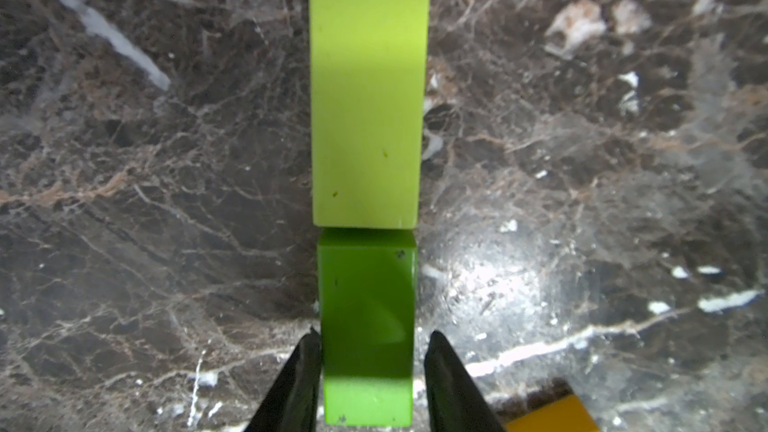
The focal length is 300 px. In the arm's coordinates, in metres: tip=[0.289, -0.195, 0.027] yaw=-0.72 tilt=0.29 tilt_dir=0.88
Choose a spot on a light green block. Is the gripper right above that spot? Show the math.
Light green block: at (367, 18)
Where the gripper would land: (368, 345)
Gap right in the picture ≈ 0.001 m
Gap up in the picture ≈ 0.089 m
Picture right, in the arm's axes = (cos(yaw), sin(yaw)) = (cos(-0.72), sin(-0.72)) = (0.752, -0.659)
Picture up, in the arm's axes = (-sin(yaw), cos(yaw)) = (0.659, 0.752)
Move = gap right · picture right + gap up · picture up = 0.001 · (0.752, -0.659) + 0.089 · (0.659, 0.752) = (0.059, 0.066) m
Target = tip + move = (0.289, -0.195) + (0.059, 0.066) = (0.348, -0.129) m
Length of the move = √(0.059² + 0.066²) = 0.089 m
Lined up (within 0.02 m)? 0.089 ≥ 0.02, so no
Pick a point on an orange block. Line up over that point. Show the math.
Orange block: at (560, 426)
Where the gripper would land: (368, 345)
Gap right in the picture ≈ 0.067 m
Gap up in the picture ≈ -0.033 m
Picture right, in the arm's axes = (cos(yaw), sin(yaw)) = (cos(-0.72), sin(-0.72)) = (0.752, -0.659)
Picture up, in the arm's axes = (-sin(yaw), cos(yaw)) = (0.659, 0.752)
Move = gap right · picture right + gap up · picture up = 0.067 · (0.752, -0.659) + (-0.033) · (0.659, 0.752) = (0.029, -0.069) m
Target = tip + move = (0.289, -0.195) + (0.029, -0.069) = (0.318, -0.264) m
Length of the move = √(0.029² + (-0.069)²) = 0.075 m
Lined up already (within 0.02 m)? 0.075 ≥ 0.02, so no
